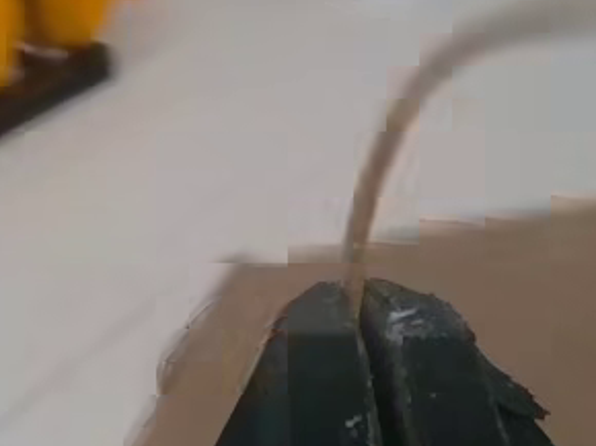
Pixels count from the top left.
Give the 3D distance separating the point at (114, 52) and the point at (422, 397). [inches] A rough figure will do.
18
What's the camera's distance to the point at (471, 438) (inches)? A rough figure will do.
3
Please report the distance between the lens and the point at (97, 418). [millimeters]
282
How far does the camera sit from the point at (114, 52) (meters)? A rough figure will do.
0.51
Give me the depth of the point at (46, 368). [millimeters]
299
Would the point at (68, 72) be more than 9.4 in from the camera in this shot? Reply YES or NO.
YES.
